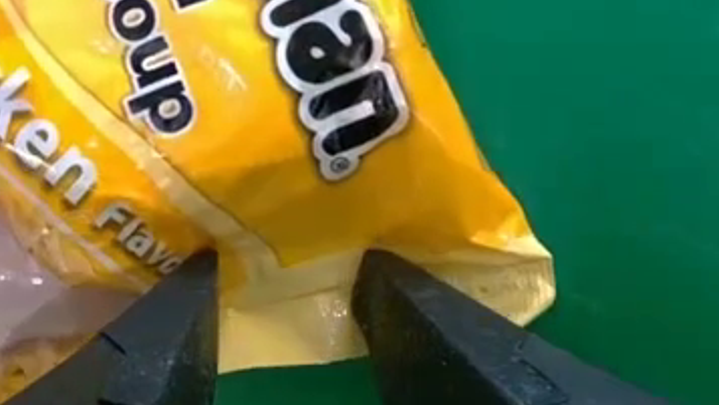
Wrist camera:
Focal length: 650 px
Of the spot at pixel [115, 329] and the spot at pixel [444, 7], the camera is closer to the spot at pixel [115, 329].
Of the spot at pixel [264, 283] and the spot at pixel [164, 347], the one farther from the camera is the spot at pixel [264, 283].
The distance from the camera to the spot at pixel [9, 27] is 0.090 m.
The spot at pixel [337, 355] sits 0.106 m from the camera.
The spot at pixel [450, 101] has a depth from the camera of 0.096 m.
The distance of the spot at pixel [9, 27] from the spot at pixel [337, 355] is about 0.072 m.
